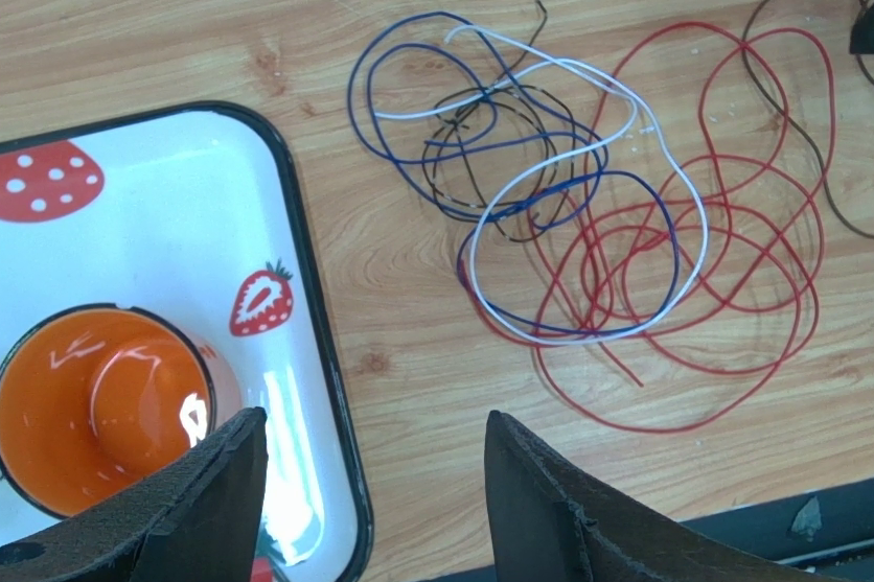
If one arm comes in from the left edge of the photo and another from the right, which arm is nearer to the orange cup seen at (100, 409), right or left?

left

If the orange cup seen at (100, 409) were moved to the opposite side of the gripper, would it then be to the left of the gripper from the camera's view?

no

